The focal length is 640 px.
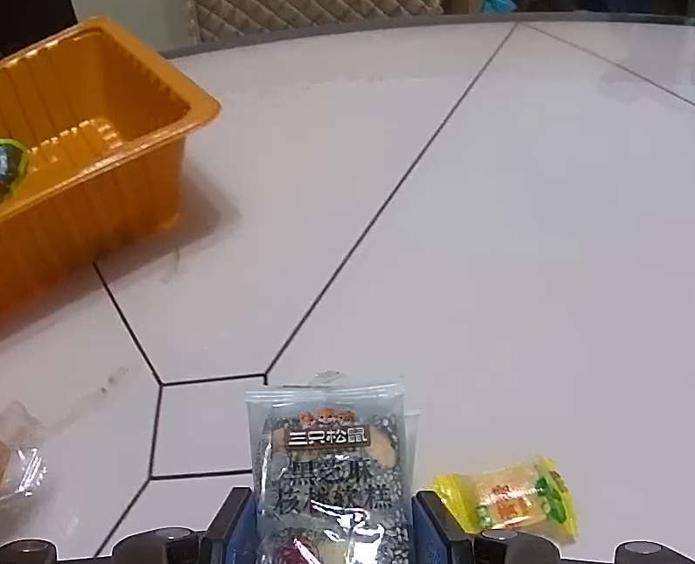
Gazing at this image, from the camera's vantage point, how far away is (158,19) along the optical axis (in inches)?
50.83

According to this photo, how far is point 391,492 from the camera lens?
0.438 feet

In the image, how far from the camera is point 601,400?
0.780 ft

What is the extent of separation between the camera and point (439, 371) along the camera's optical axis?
25.6 cm

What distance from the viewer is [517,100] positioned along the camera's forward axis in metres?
0.406

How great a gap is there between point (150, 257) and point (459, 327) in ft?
0.523

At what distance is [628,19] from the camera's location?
1.664ft

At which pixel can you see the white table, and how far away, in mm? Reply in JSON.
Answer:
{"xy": [598, 233], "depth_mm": 308}

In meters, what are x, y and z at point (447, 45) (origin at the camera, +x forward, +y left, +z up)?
(0.474, -0.076, 0.182)

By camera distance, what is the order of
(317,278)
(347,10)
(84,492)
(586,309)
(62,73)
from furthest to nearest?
(347,10), (62,73), (317,278), (586,309), (84,492)

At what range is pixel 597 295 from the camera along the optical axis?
0.909 feet

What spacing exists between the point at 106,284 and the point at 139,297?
0.024 metres

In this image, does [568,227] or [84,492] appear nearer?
[84,492]

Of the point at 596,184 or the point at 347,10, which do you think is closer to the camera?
the point at 596,184

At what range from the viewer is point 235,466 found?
23.2 centimetres

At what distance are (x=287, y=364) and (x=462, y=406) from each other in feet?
0.241

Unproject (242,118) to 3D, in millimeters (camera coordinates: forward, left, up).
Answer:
(417, 68, 108)

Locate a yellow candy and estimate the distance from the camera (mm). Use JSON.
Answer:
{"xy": [510, 495], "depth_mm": 201}

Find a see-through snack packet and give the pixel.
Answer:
(330, 514)

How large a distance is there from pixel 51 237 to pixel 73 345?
0.054 m
